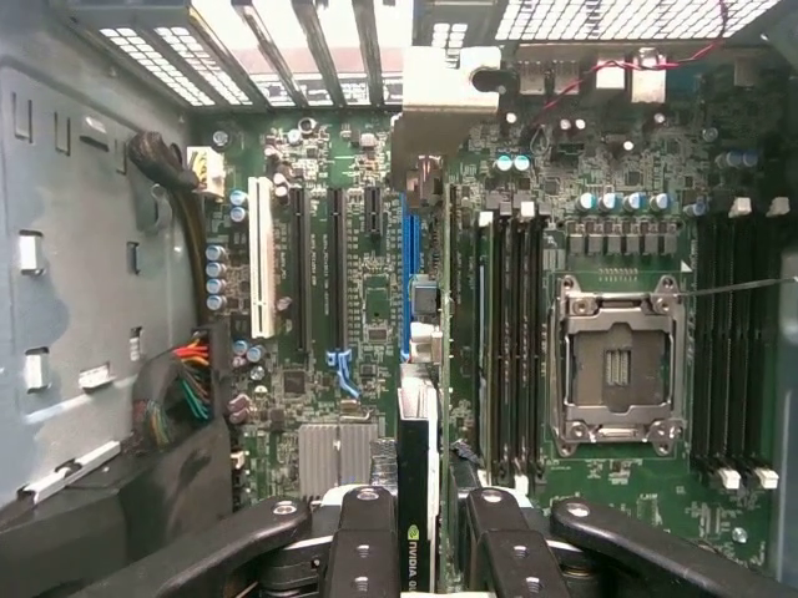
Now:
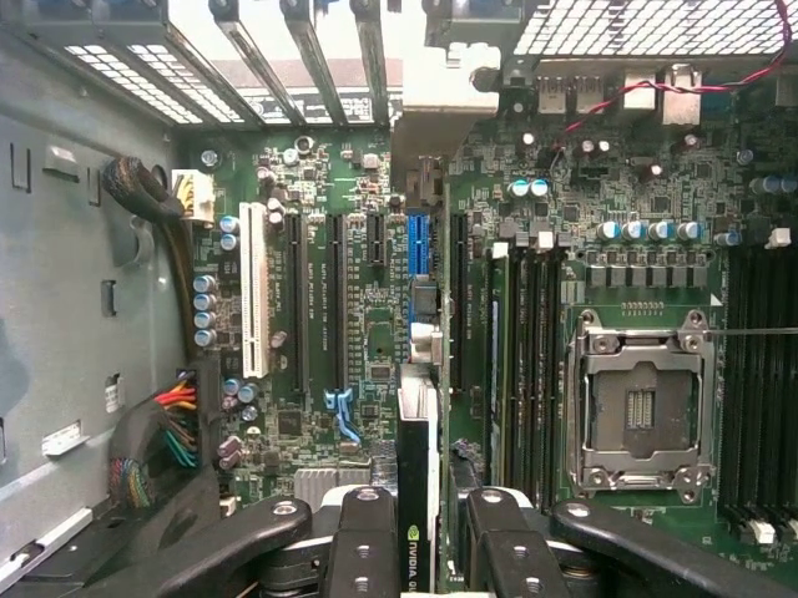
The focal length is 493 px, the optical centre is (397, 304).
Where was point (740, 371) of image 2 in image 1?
[708, 332]
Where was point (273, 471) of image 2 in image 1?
[279, 427]
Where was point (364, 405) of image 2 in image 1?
[363, 365]
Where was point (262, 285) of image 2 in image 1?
[269, 254]
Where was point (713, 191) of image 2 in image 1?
[682, 166]
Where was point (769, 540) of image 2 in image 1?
[736, 485]
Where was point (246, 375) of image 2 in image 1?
[254, 335]
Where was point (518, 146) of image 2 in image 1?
[502, 125]
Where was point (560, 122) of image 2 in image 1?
[540, 103]
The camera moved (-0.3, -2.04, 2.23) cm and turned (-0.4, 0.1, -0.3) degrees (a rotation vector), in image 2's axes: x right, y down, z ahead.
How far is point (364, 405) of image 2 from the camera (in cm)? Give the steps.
In image 1: (363, 365)
Lens distortion: small
Without the rotation = (363, 365) rotated by (0.4, -0.1, 0.3) degrees = (362, 361)
Parallax in y = 361 − 405 = -44 px
Pixels from centre = 361 − 304 = 57 px
Depth = (focal length × move down − pixels from centre × move ahead) / parallax = (493 × (-2.04) − 57 × 2.23) / (-44) = (-1005.72 − 127.11) / (-44) = -1132.83 / (-44) = 25.7 cm
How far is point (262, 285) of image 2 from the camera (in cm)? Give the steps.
In image 1: (269, 254)
Lens distortion: small
Without the rotation = (269, 254) rotated by (0.4, -0.1, 0.3) degrees = (268, 250)
Parallax in y = 250 − 285 = -35 px
Pixels from centre = 250 − 304 = -54 px
Depth = (focal length × move down − pixels from centre × move ahead) / parallax = (493 × (-2.04) − (-54) × 2.23) / (-35) = (-1005.72 − (-120.42)) / (-35) = -885.3 / (-35) = 25.3 cm
